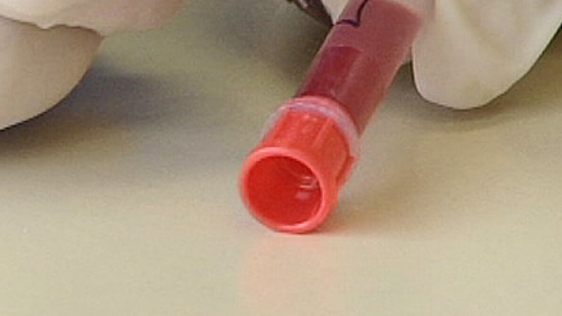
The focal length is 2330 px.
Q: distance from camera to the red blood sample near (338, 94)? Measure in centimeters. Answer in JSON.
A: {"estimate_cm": 30.8}
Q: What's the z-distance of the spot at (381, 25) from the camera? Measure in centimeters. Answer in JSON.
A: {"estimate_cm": 32.4}
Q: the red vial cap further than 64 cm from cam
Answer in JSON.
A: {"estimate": false}
